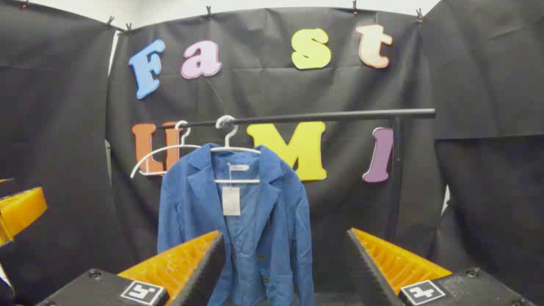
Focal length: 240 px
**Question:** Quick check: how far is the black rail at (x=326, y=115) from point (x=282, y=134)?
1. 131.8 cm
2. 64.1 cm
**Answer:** 2

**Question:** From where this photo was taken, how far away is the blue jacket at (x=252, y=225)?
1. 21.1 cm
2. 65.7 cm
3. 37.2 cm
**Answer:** 2

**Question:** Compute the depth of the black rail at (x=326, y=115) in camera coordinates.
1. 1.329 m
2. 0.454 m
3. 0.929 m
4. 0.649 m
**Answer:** 2

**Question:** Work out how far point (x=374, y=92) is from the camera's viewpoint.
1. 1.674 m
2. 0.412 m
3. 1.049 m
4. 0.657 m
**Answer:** 3

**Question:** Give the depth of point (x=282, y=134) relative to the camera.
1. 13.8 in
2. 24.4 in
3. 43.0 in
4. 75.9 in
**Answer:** 3

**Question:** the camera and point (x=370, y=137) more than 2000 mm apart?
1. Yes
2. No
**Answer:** 2

